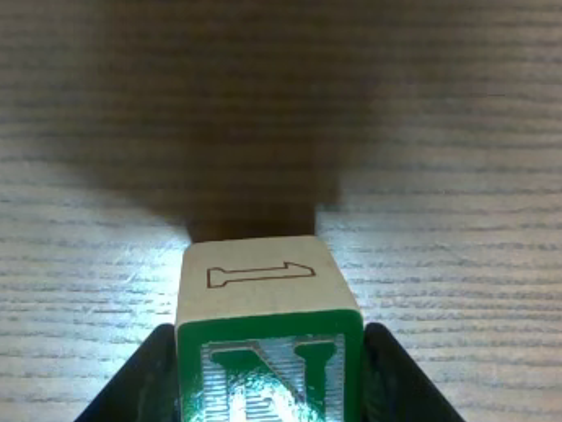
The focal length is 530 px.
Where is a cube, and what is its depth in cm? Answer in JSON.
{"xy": [267, 315], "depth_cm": 8.1}
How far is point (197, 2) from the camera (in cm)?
10.5
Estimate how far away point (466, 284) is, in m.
0.13
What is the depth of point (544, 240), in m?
0.12
